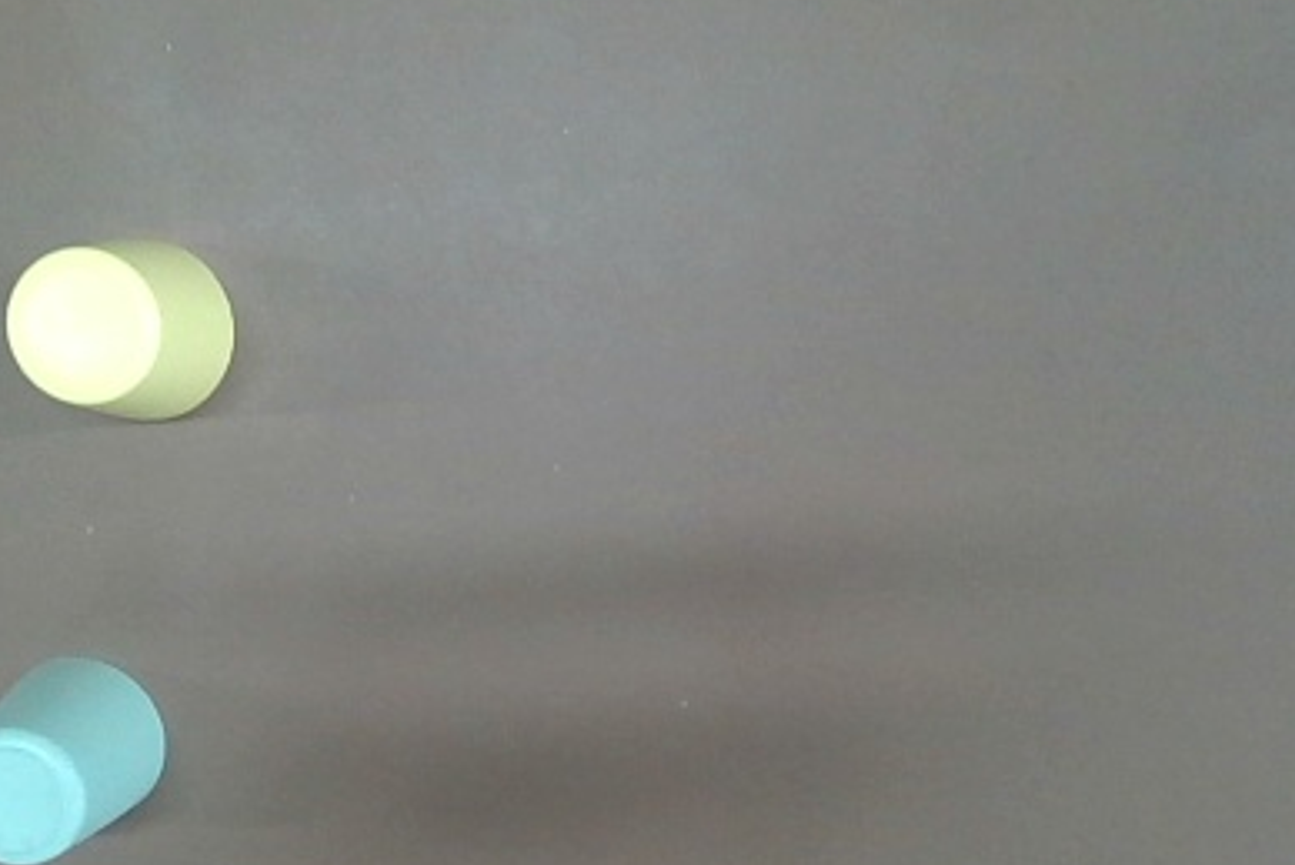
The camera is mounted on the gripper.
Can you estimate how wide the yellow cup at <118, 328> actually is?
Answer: About 2.5 in.
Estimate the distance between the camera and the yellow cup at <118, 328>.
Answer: The depth is 18.4 in.
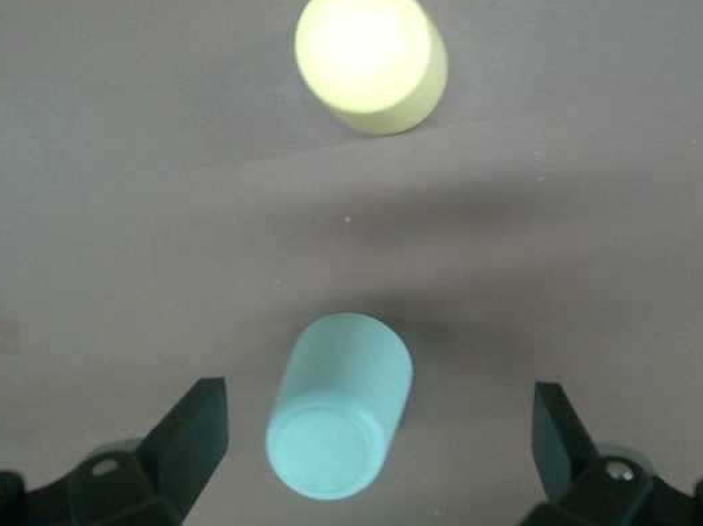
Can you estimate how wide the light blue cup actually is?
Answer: About 2.4 in.
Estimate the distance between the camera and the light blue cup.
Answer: The depth is 10.3 in.
